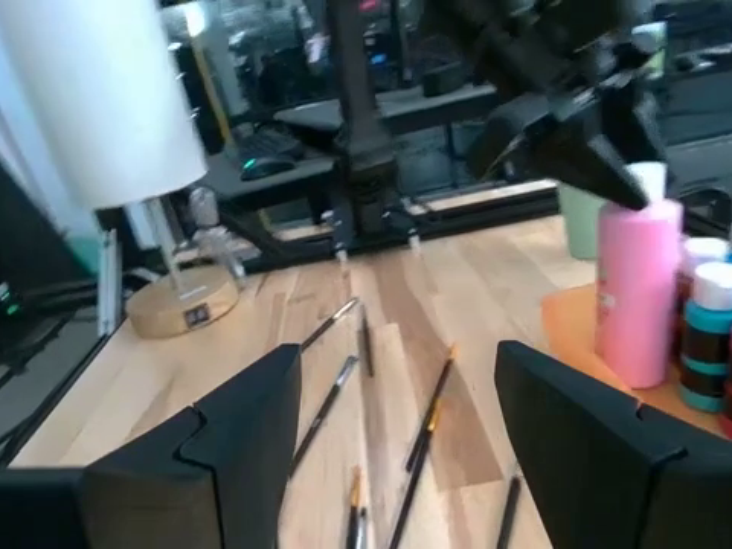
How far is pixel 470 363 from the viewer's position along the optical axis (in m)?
0.439

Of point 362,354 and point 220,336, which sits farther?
point 220,336

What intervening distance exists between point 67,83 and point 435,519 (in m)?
0.504

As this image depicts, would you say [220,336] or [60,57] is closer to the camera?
[60,57]

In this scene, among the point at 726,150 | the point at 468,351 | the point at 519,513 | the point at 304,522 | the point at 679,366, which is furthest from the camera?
the point at 726,150

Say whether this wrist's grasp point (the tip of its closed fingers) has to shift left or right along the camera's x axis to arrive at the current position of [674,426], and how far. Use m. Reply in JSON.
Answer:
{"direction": "right", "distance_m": 0.033}

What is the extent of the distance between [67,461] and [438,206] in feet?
2.049

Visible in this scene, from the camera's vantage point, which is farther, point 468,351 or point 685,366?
point 468,351

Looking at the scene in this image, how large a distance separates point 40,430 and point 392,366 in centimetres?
34.2

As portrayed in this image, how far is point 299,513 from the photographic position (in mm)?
323

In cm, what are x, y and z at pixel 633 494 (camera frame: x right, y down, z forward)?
(3.4, 2.8, 6.2)

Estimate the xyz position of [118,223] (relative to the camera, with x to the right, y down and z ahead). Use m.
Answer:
(-0.347, -0.072, 0.685)

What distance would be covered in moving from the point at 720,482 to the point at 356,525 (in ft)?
0.955

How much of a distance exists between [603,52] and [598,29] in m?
0.036

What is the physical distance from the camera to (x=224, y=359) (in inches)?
20.58

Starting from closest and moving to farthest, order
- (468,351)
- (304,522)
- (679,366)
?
(304,522) → (679,366) → (468,351)

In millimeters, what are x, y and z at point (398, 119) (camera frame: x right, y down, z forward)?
(72, -342, 1092)

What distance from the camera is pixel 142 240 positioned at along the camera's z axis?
0.718 m

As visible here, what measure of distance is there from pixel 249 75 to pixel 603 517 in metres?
3.751

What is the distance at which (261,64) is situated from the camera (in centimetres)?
343.1

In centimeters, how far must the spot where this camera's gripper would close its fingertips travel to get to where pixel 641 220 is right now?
27.0

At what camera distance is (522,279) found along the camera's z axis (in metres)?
0.566

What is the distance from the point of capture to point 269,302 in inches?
25.02

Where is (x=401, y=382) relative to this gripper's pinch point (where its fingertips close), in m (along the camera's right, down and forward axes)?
(0.022, 0.076, 0.324)

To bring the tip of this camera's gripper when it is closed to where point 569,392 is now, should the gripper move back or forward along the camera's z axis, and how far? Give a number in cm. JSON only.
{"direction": "back", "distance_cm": 3.1}

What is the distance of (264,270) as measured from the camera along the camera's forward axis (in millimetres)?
735

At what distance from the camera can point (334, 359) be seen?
487 mm
